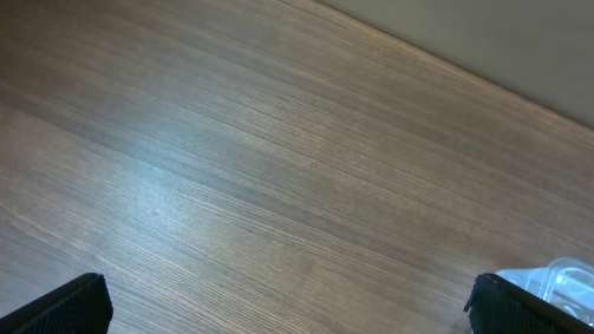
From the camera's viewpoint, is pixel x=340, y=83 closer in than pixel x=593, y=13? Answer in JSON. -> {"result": false}
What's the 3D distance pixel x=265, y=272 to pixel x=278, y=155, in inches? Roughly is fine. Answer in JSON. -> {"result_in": 5}
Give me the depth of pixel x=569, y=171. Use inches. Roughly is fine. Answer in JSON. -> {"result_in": 17}
